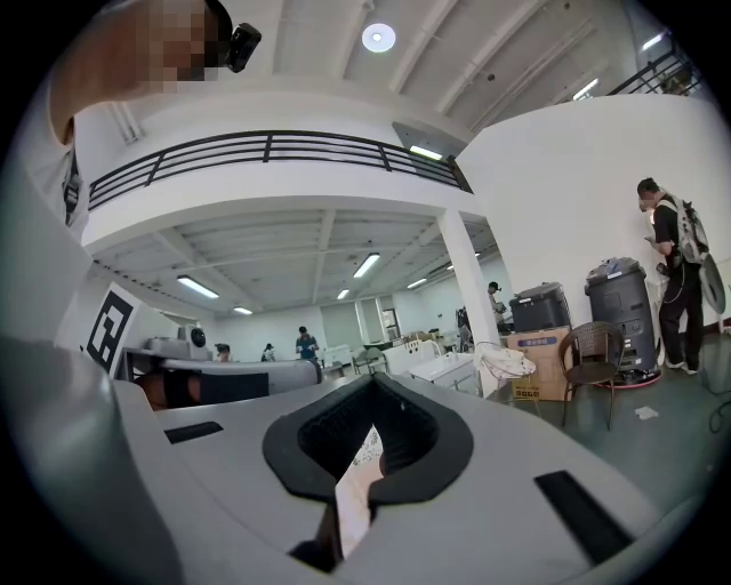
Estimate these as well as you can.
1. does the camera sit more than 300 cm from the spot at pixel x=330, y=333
Yes.
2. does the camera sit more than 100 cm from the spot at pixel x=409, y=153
Yes.
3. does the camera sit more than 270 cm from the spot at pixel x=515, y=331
No.
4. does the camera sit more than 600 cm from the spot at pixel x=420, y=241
No.
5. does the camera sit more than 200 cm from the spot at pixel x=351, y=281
Yes.
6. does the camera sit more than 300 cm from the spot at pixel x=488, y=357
No.
